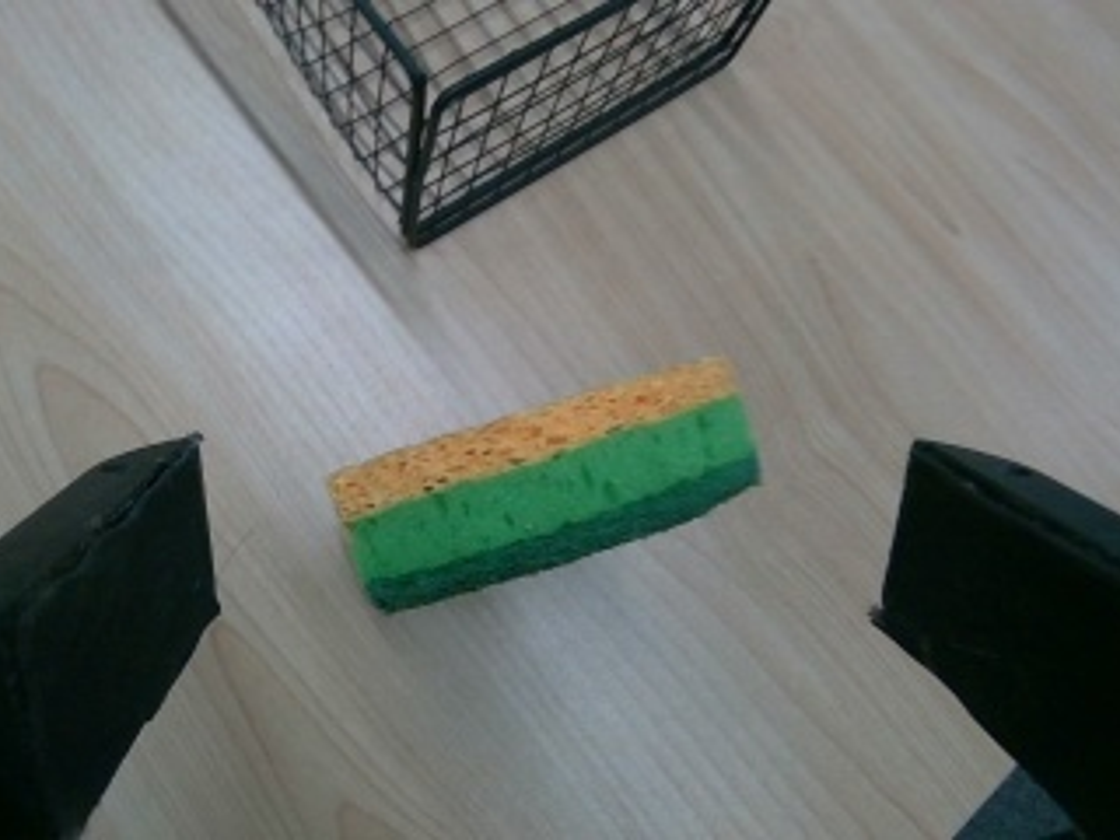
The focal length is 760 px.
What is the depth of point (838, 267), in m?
0.263
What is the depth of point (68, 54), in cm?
23.9
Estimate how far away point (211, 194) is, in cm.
23.5
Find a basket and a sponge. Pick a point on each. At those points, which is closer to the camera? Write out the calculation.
Basket: pixel (470, 89), depth ≈ 17.0 cm
Sponge: pixel (491, 502), depth ≈ 12.5 cm
Depths: 12.5 < 17.0
Answer: sponge
